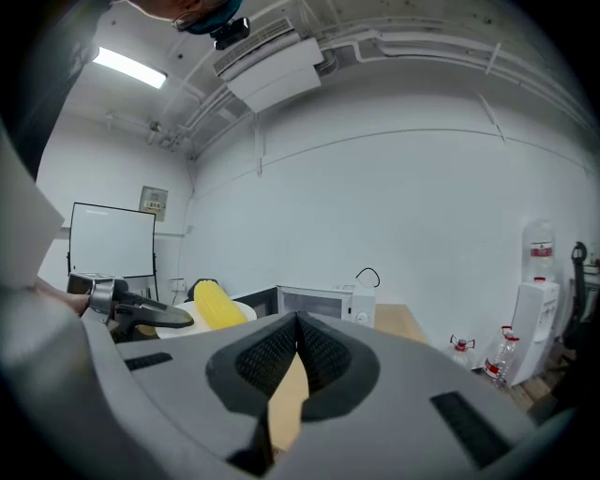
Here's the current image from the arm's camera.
How far apart are the corn at pixel column 215, row 305 and pixel column 254, row 267 in real space, point to point? Answer in cm. Tell me briefly.
Answer:
The distance is about 123.0cm.
Tell me how much more distant pixel column 393, row 202 is than the microwave at pixel column 322, row 303. Answer in cm. Tell me briefly.
Answer:
Close to 17.3cm.
Give me the direct distance from pixel column 282, row 289 to pixel column 393, row 202. Answer in cm. Tell me briefly.
Answer:
About 92.2cm.
Length of the straight line joining the microwave at pixel column 322, row 303 and pixel column 412, row 278? Answer in cm. Tell me briefly.
Answer:
Straight line: 65.2cm.
How much distance separates the camera from the corn at pixel column 215, row 305? Answer in cm. Tell me briefly.
Answer:
About 18.0cm from the camera.
How far away does pixel column 254, row 267 sit from the point where this was shot? Answer in cm. Tell me briefly.
Answer:
The depth is 135.3cm.
How far apart, point to point, are pixel column 323, row 187 and pixel column 292, row 180? Answer in cm. Tell me briefly.
Answer:
~32.2cm
